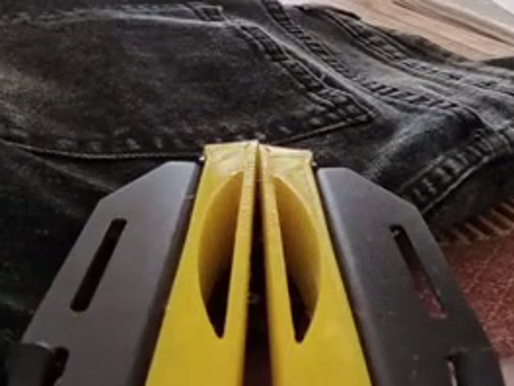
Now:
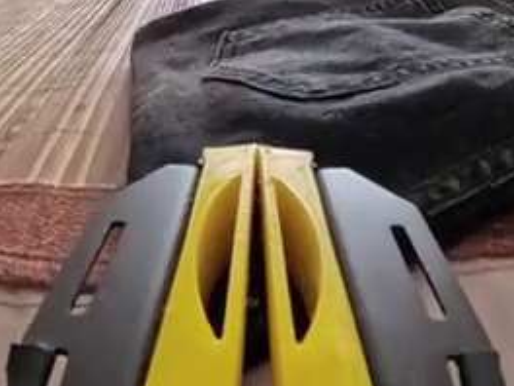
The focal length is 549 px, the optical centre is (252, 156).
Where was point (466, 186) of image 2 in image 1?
hidden
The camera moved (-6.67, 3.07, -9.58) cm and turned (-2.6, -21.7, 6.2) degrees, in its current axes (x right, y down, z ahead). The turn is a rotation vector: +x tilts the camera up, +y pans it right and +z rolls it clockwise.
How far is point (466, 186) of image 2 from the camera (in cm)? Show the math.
In image 1: hidden, so can't triangulate
Depth by eye: about 30.7 cm
